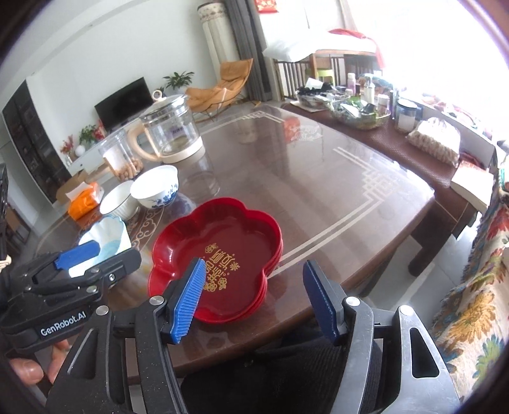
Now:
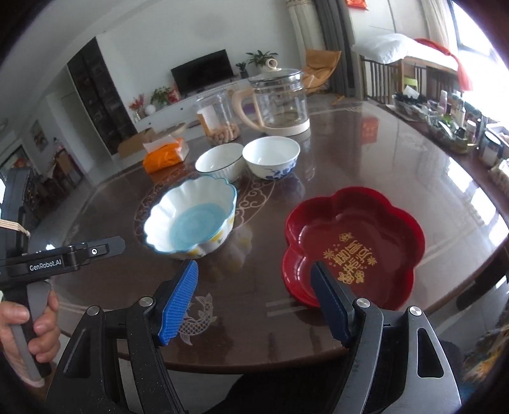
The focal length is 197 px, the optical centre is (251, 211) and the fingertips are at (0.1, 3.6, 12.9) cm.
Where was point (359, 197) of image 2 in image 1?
[219, 208]
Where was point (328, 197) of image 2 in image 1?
[187, 216]
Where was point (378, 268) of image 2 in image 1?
[241, 272]
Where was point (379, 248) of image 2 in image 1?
[242, 252]
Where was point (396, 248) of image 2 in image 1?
[260, 248]
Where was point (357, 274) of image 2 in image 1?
[220, 282]
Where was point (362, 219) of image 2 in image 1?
[226, 228]
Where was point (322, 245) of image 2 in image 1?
[190, 260]
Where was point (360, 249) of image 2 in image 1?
[224, 257]
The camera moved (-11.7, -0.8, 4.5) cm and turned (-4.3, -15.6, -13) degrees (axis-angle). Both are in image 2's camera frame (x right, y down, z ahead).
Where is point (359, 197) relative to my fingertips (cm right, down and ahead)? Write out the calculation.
In image 1: (219, 208)
Lens distortion: too large to triangulate
Estimated depth ≈ 24.7 cm
Right of the camera ≈ 15.3 cm
Down from the camera ≈ -1.9 cm
Offset = (right, down, depth) − fingertips = (15.3, -1.9, 24.7) − (0.1, 3.6, 12.9) = (15.2, -5.5, 11.8) cm
Would the fingertips close on that exact spot? no
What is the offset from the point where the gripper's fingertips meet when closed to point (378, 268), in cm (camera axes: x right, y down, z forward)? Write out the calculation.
In image 1: (241, 272)
Lens distortion: too large to triangulate
Estimated depth ≈ 19.4 cm
Right of the camera ≈ 15.3 cm
Down from the camera ≈ 7.0 cm
Offset = (right, down, depth) − fingertips = (15.3, 7.0, 19.4) − (0.1, 3.6, 12.9) = (15.2, 3.4, 6.5) cm
Would the fingertips close on that exact spot? no
